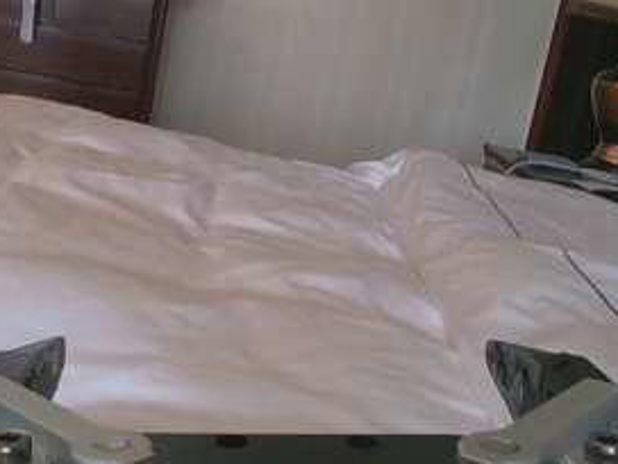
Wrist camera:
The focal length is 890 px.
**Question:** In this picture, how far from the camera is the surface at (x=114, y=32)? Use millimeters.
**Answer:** ~3138 mm

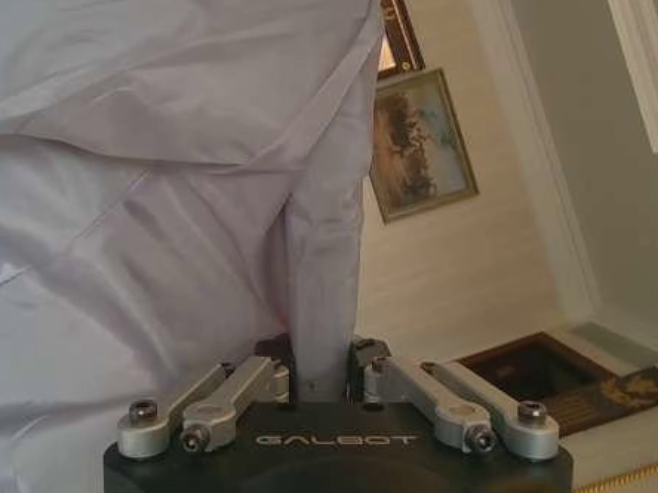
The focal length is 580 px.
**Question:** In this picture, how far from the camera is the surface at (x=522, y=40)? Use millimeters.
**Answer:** ~3538 mm

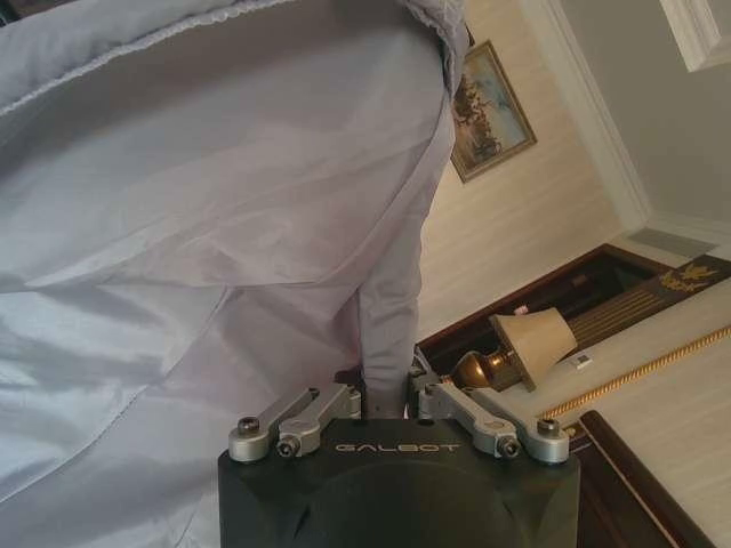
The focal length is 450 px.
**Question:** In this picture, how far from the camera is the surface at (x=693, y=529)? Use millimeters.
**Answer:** ~1304 mm

